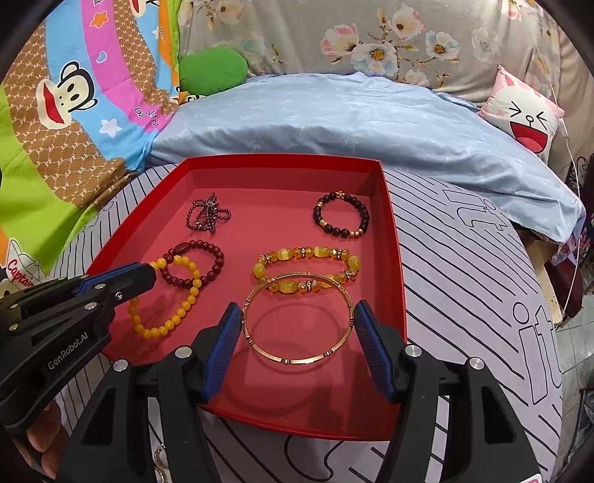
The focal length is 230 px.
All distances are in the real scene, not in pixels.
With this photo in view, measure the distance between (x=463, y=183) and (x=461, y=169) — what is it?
2.7 centimetres

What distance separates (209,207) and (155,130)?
15.45 inches

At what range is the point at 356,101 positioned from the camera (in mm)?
506

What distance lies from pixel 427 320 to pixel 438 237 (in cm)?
10.0

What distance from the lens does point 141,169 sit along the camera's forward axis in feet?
1.37

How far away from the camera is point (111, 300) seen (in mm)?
89

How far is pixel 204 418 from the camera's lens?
0.363 ft

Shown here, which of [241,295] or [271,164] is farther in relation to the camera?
[271,164]

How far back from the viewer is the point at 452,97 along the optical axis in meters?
0.71

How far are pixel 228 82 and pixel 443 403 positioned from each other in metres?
1.17

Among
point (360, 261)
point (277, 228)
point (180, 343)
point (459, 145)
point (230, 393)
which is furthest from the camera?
point (459, 145)

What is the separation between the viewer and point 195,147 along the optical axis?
1.315 ft

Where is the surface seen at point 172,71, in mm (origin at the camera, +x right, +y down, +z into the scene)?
(-497, -707, 598)

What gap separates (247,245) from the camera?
213mm

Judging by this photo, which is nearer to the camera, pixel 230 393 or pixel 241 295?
pixel 230 393

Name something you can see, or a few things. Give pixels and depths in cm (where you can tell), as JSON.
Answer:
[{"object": "amber bracelet", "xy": [308, 268]}, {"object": "dark red bead bracelet", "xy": [208, 256]}, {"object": "thin gold bangle", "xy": [297, 320]}, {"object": "striped cloth", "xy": [483, 297], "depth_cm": 15.4}, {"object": "black bead bracelet", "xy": [342, 216]}, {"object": "red tray", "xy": [394, 238], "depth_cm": 14.6}]

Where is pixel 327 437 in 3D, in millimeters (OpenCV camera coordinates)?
(12, 75, 69)

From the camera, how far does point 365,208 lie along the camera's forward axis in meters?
0.23
